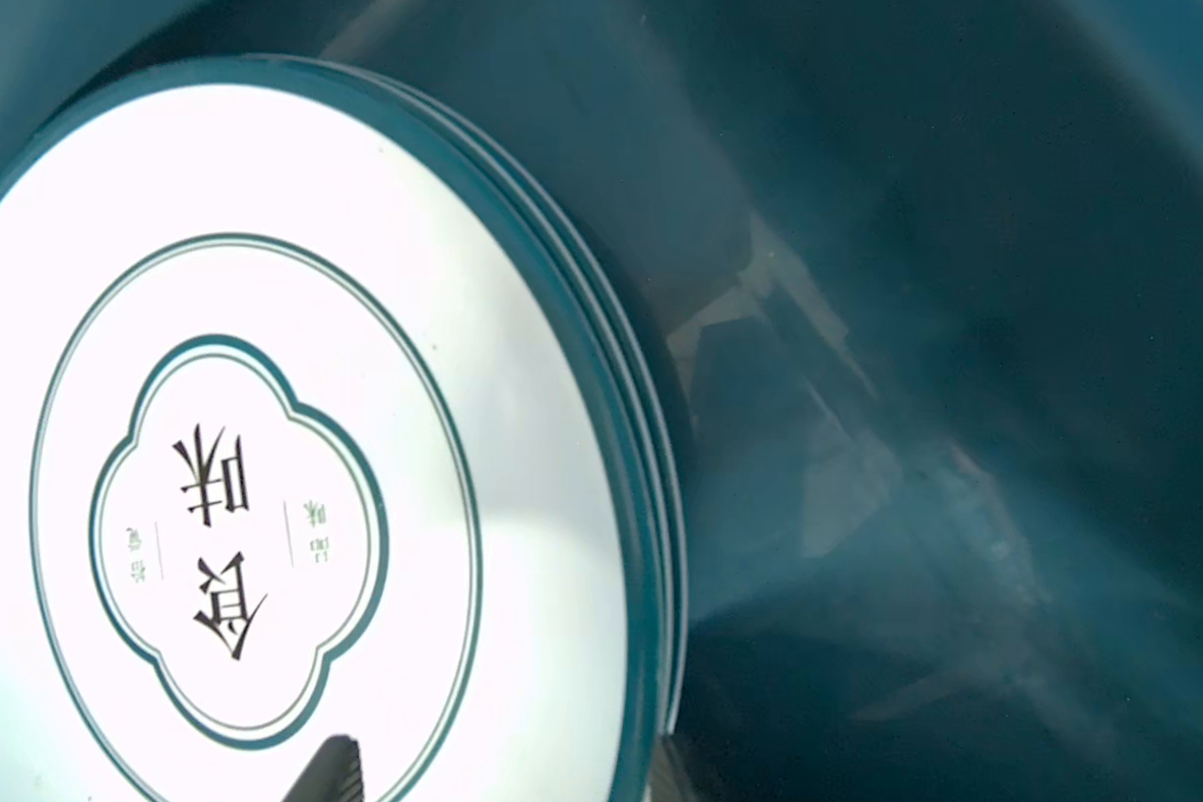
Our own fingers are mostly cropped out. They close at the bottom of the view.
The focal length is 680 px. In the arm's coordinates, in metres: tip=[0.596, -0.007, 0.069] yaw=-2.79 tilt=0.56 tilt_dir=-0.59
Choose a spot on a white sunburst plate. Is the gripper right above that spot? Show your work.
White sunburst plate: at (266, 515)
Going straight down, the gripper lands at: (535, 738)
Gap right in the image ~ -0.060 m
Gap up in the image ~ 0.025 m
Image right, in the arm's axes = (cos(yaw), sin(yaw)) = (cos(-2.79), sin(-2.79)) = (-0.939, -0.344)
Image up, in the arm's axes = (-sin(yaw), cos(yaw)) = (0.344, -0.939)
Move = gap right * image right + gap up * image up = -0.060 * (-0.939, -0.344) + 0.025 * (0.344, -0.939) = (0.065, -0.003) m
Goal = tip + move = (0.596, -0.007) + (0.065, -0.003) = (0.661, -0.010) m
Distance to move = sqrt(0.065**2 + (-0.003)**2) = 0.065 m
Lined up (within 0.02 m)? 0.065 >= 0.02, so no
